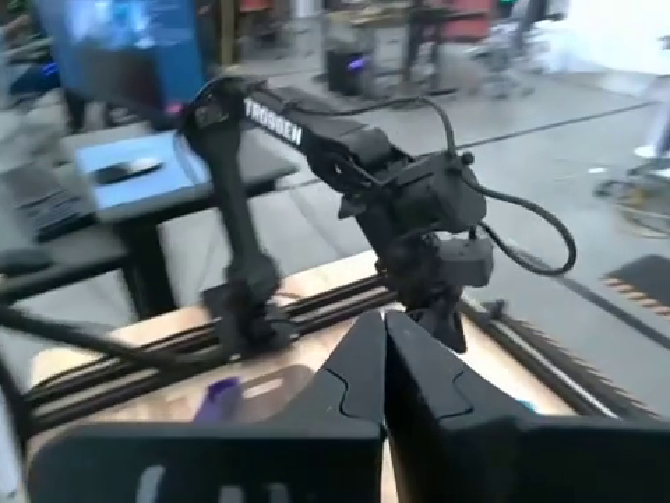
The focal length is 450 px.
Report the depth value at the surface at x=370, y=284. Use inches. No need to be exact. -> about 36 in
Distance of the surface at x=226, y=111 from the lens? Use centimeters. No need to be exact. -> about 58 cm
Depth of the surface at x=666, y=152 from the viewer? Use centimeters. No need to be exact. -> about 312 cm
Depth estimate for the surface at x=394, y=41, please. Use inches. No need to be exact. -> about 170 in
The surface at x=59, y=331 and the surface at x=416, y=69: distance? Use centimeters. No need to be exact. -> about 444 cm
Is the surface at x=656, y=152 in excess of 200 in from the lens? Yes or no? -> no
